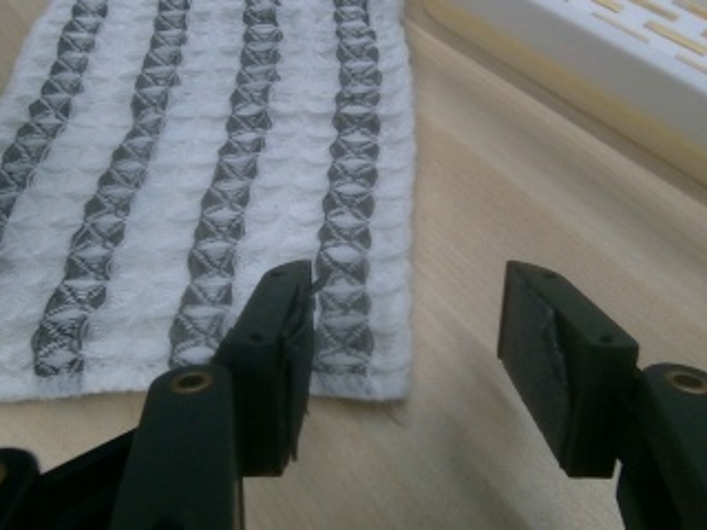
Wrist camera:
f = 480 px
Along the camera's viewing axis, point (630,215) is 136 mm out.
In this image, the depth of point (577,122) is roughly 154 mm.
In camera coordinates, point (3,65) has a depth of 179 mm.
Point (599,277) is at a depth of 127 mm.
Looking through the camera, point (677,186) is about 140 mm away.
